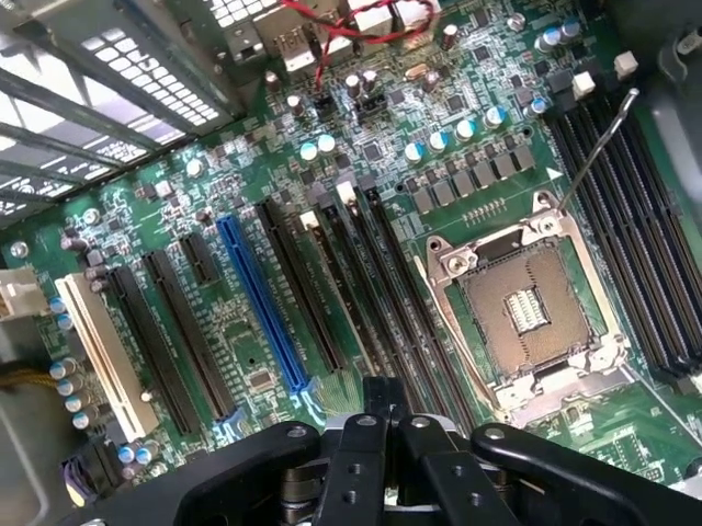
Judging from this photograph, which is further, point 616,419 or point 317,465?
point 616,419

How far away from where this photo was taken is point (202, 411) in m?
0.221

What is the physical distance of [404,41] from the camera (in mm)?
204

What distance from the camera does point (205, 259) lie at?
0.210 meters

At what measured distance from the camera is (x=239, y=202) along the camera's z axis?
0.214m

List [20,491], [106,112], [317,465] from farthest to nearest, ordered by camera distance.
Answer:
[20,491] > [106,112] > [317,465]

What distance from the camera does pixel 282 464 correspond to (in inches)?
3.78

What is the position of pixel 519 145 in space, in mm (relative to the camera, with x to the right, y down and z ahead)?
(82, -59, 207)

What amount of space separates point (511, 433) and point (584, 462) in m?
0.018

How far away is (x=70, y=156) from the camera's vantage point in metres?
0.179

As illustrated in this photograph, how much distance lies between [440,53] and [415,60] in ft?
0.041

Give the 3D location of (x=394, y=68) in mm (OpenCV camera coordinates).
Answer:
(21, -97, 208)

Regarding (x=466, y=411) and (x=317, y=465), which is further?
(x=466, y=411)

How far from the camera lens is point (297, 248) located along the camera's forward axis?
213mm

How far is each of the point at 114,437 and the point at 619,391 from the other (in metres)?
0.253

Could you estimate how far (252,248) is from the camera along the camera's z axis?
21.6cm

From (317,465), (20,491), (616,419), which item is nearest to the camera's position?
(317,465)

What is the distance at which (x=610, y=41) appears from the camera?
204mm

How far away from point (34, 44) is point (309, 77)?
4.70 inches

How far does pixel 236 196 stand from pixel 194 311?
0.203 feet

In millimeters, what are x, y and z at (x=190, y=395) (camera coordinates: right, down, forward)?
(-82, 65, 220)

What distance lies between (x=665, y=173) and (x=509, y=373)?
0.122 metres

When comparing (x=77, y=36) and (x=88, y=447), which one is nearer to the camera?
(x=77, y=36)
